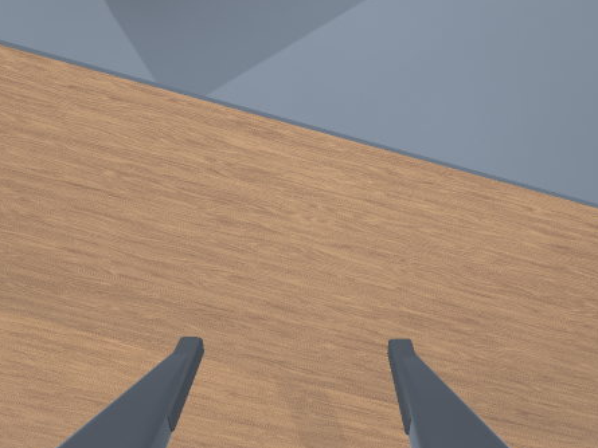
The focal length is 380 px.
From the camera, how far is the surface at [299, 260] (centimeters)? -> It's roughly 98 cm from the lens.
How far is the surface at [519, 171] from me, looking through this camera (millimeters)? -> Roughly 142 mm from the viewpoint.
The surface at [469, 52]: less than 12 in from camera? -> yes
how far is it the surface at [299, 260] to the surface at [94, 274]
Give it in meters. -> It's about 0.55 m.
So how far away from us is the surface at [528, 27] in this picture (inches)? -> The depth is 5 in.
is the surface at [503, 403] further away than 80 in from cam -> no
